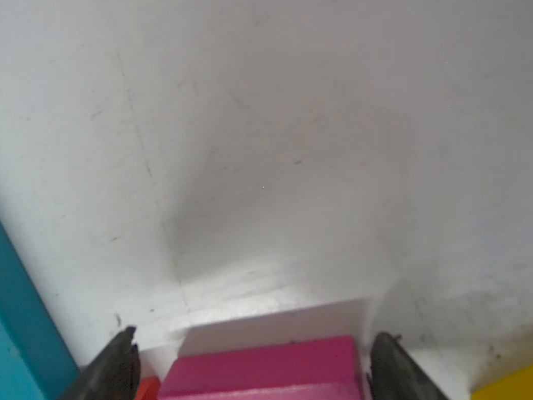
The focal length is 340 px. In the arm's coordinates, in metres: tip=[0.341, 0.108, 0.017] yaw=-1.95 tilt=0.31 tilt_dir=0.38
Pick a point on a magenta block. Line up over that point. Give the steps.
Magenta block: at (262, 399)
Going straight down, the gripper lands at: (251, 324)
Gap right in the picture ≈ 0.006 m
Gap up in the picture ≈ -0.009 m
Picture right, in the arm's axes = (cos(yaw), sin(yaw)) = (cos(-1.95), sin(-1.95)) = (-0.370, -0.929)
Picture up, in the arm's axes = (-sin(yaw), cos(yaw)) = (0.929, -0.370)
Move = gap right × picture right + gap up × picture up = 0.006 × (-0.370, -0.929) + (-0.009) × (0.929, -0.370) = (-0.011, -0.002) m
New position = tip + move = (0.341, 0.108) + (-0.011, -0.002) = (0.330, 0.106) m
Distance to move = √((-0.011)² + (-0.002)²) = 0.011 m
Lined up to begin with (within 0.02 m)? 0.011 < 0.02, so yes
